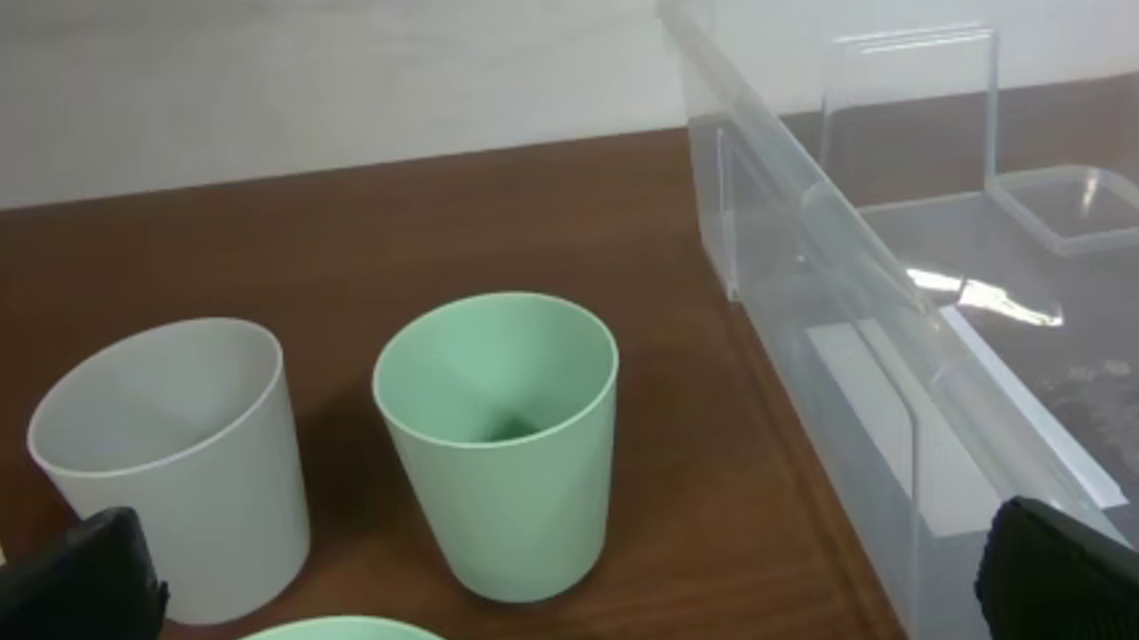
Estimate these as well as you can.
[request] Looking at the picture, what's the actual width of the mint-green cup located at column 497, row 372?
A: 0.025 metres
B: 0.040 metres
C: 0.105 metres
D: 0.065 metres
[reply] D
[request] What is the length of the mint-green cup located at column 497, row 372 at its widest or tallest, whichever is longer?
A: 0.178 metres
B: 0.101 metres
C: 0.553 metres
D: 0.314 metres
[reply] B
